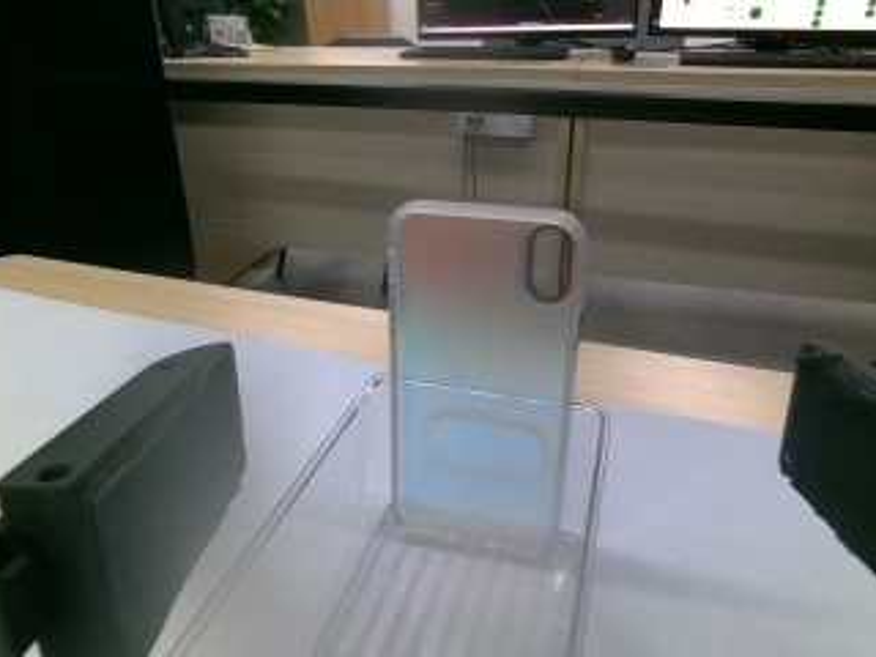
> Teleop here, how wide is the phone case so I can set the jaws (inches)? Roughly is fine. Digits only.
3
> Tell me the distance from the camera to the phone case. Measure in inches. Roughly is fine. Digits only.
9
